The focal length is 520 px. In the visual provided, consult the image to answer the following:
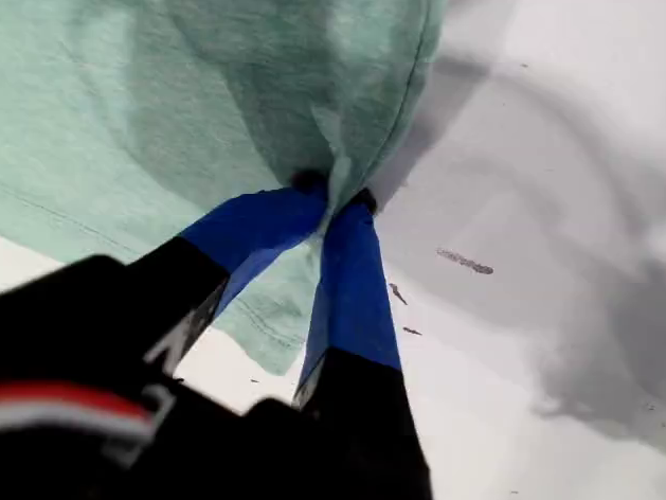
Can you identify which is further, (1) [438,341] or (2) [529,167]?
(1) [438,341]

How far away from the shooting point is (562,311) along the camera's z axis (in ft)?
0.60

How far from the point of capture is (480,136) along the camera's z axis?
151mm

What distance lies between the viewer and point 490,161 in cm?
15.5

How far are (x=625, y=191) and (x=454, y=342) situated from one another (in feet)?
0.28

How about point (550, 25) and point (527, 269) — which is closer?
point (550, 25)

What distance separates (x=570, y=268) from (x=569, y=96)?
59 mm

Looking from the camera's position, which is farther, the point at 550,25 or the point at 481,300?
the point at 481,300

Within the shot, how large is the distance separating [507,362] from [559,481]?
0.08m

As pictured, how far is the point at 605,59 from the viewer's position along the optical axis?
0.13 meters

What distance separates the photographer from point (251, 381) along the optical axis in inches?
10.59

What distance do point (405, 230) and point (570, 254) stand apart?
0.05 metres

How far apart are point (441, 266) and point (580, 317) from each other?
5.1cm

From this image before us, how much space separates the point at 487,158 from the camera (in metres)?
0.15

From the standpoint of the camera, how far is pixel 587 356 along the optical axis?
0.633ft

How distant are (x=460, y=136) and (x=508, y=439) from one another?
0.15m

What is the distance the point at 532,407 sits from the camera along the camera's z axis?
0.716 feet

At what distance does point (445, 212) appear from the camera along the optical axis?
170 mm

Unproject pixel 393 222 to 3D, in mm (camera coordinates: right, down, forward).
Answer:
(21, -9, 179)

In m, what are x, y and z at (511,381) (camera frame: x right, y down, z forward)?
(0.073, 0.054, 0.212)

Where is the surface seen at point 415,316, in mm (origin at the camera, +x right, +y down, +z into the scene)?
(32, 26, 204)
